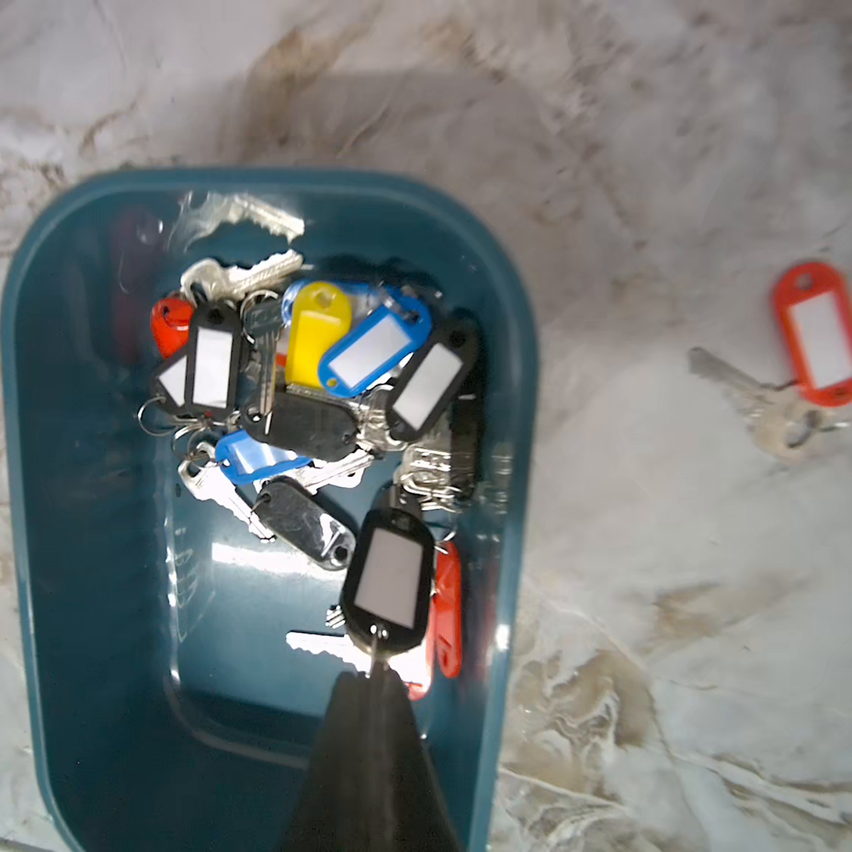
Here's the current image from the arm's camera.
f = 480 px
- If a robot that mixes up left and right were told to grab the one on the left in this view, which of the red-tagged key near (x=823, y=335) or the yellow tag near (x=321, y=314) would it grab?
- the red-tagged key
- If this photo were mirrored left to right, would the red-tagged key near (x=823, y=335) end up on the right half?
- no
